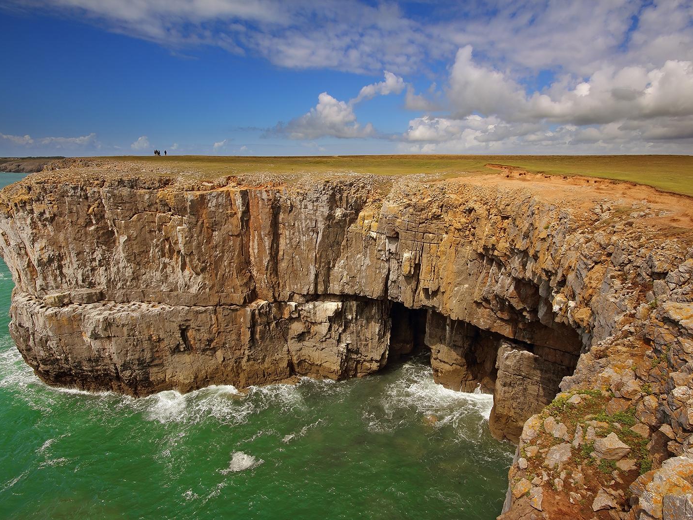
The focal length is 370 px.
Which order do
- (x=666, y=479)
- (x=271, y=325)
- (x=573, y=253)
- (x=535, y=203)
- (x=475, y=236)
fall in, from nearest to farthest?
(x=666, y=479) → (x=573, y=253) → (x=535, y=203) → (x=475, y=236) → (x=271, y=325)

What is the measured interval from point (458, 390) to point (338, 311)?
1043 cm

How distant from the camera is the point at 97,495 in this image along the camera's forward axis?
62.2 ft

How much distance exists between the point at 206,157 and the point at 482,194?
1335 inches

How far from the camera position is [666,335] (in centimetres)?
828

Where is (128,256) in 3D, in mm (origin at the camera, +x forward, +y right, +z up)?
(25948, -15190, 218)

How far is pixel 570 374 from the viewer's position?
20.8 meters

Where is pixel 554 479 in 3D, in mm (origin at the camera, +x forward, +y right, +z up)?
(7183, 4166, -4389)

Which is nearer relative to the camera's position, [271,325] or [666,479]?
[666,479]

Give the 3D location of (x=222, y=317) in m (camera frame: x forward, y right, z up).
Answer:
(26.37, -8.84, -4.13)

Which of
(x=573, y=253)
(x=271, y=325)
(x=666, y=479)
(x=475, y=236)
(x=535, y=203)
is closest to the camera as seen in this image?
(x=666, y=479)

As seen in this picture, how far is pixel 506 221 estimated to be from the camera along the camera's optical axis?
20.5 meters

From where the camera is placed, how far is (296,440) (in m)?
21.9

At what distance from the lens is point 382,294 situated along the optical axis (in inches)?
1031

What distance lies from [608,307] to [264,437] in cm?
1941

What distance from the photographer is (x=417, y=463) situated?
65.7 ft

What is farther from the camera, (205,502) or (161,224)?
(161,224)

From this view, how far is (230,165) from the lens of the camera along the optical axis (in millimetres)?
34494

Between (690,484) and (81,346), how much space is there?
3137cm

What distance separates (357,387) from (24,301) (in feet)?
78.7

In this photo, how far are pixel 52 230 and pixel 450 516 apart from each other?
29572mm

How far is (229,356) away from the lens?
27031mm

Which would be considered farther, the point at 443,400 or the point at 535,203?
the point at 443,400
